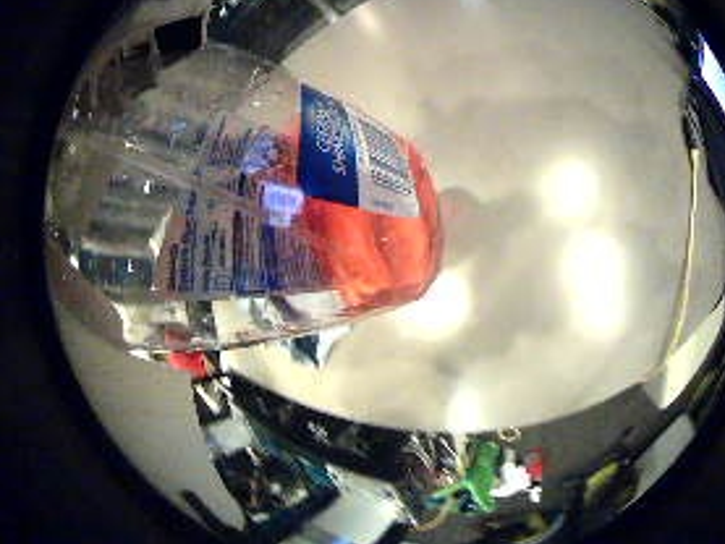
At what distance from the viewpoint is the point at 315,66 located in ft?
1.068

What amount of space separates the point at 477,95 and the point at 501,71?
0.194ft

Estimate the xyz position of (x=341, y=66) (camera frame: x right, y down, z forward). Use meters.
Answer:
(-0.071, -0.421, 0.275)

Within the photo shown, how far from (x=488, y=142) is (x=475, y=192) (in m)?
0.064

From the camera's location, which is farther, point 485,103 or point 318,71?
point 318,71

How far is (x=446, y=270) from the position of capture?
0.659 ft

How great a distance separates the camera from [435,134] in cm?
19.0

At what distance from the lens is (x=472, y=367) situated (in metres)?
0.191

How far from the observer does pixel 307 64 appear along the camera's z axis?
0.347 meters

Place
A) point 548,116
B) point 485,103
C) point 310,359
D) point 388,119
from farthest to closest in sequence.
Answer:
point 310,359
point 388,119
point 485,103
point 548,116

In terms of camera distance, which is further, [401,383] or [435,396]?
[401,383]

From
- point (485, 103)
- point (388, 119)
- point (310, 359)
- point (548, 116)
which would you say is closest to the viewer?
point (548, 116)

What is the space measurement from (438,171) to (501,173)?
0.238 ft

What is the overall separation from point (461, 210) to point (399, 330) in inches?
6.27

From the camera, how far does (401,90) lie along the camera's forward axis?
0.208 meters

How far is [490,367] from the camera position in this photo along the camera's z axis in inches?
7.08

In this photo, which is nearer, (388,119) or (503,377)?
(503,377)

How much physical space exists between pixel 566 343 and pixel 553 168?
18.9cm

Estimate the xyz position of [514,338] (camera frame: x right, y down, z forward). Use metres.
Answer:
(0.150, 0.078, 0.165)

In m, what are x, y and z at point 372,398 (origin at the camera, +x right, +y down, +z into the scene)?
(0.008, 0.185, 0.268)

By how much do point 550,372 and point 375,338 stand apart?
0.212 m

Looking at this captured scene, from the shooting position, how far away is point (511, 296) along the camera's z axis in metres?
0.164

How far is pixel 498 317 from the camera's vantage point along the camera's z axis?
0.569ft
